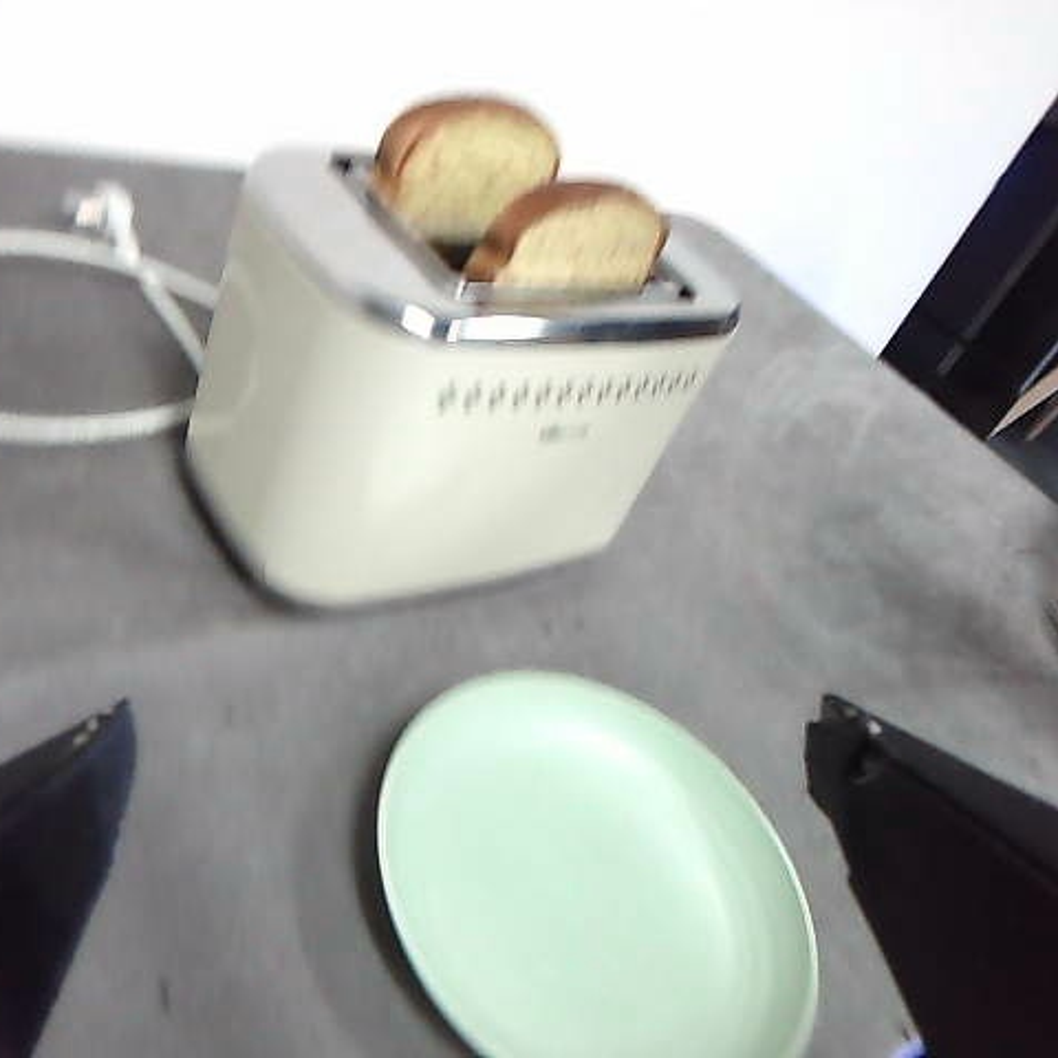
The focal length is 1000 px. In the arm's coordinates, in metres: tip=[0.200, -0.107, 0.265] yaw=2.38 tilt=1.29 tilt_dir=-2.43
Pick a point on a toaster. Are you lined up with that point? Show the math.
Toaster: pixel (408, 428)
Where the gripper would land if it went straight down: below the image
Gap right in the image ≈ 0.014 m
Gap up in the image ≈ 0.276 m
Image right, in the arm's axes = (cos(yaw), sin(yaw)) = (cos(2.38), sin(2.38)) = (-0.724, 0.690)
Image up, in the arm's axes = (-sin(yaw), cos(yaw)) = (-0.690, -0.724)
Move = gap right * image right + gap up * image up = 0.014 * (-0.724, 0.690) + 0.276 * (-0.690, -0.724) = (-0.201, -0.190) m
Target = tip + move = (0.200, -0.107) + (-0.201, -0.190) = (-0.001, -0.297) m
Length of the move = sqrt((-0.201)^2 + (-0.190)^2) = 0.277 m
Lined up (within 0.02 m)? 0.277 >= 0.02, so no
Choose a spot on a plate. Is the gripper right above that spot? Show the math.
Plate: pixel (596, 898)
Where the gripper would land if it went straight down: below the image
Gap right in the image ≈ 0.143 m
Gap up in the image ≈ 0.157 m
Image right, in the arm's axes = (cos(yaw), sin(yaw)) = (cos(2.38), sin(2.38)) = (-0.724, 0.690)
Image up, in the arm's axes = (-sin(yaw), cos(yaw)) = (-0.690, -0.724)
Move = gap right * image right + gap up * image up = 0.143 * (-0.724, 0.690) + 0.157 * (-0.690, -0.724) = (-0.212, -0.015) m
Target = tip + move = (0.200, -0.107) + (-0.212, -0.015) = (-0.012, -0.122) m
Length of the move = sqrt((-0.212)^2 + (-0.015)^2) = 0.213 m
Lined up (within 0.02 m)? 0.213 >= 0.02, so no
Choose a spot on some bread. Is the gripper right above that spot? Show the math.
Bread: pixel (457, 159)
Where the gripper would land if it went straight down: below the image
Gap right in the image ≈ 0.006 m
Gap up in the image ≈ 0.387 m
Image right, in the arm's axes = (cos(yaw), sin(yaw)) = (cos(2.38), sin(2.38)) = (-0.724, 0.690)
Image up, in the arm's axes = (-sin(yaw), cos(yaw)) = (-0.690, -0.724)
Move = gap right * image right + gap up * image up = 0.006 * (-0.724, 0.690) + 0.387 * (-0.690, -0.724) = (-0.271, -0.276) m
Target = tip + move = (0.200, -0.107) + (-0.271, -0.276) = (-0.071, -0.383) m
Length of the move = sqrt((-0.271)^2 + (-0.276)^2) = 0.387 m
Lined up (within 0.02 m)? 0.387 >= 0.02, so no
